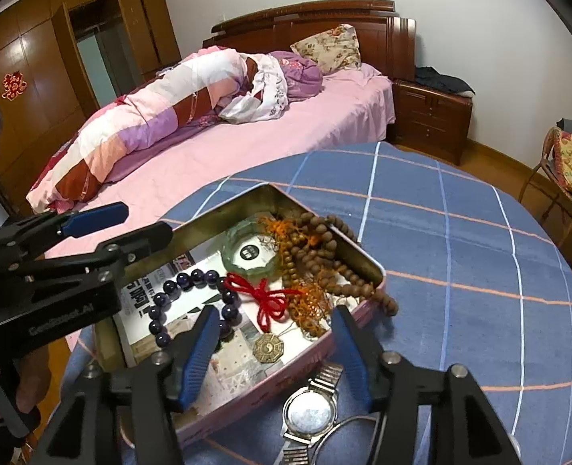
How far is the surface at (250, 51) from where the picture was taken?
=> 1.725m or so.
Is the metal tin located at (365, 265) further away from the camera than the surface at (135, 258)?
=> yes
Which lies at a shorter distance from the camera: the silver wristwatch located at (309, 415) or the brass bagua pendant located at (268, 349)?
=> the silver wristwatch
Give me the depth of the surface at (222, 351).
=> Approximately 0.166m.
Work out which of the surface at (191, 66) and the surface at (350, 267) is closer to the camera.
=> the surface at (350, 267)
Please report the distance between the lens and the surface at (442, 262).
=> It's about 0.195m away.
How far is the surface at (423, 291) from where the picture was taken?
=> Somewhere near 0.182m.
